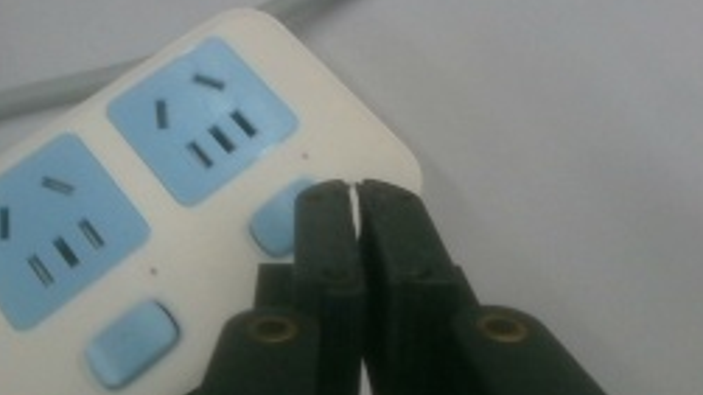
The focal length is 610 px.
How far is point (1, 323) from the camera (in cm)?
12.3
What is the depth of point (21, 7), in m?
0.188
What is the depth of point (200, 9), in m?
0.189
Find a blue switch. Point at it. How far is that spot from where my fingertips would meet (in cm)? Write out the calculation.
Where the fingertips would meet: at (346, 225), depth ≈ 11.2 cm
Blue switch: at (127, 348), depth ≈ 12.2 cm
Ahead = object depth − fingertip depth = 12.2 − 11.2 = 1.0 cm
Right of the fingertips ≈ -4.3 cm
Down from the fingertips ≈ 2.5 cm
Distance = √(ahead² + right² + down²) = √(1.0² + (-4.3)² + 2.5²) = 5.1 cm
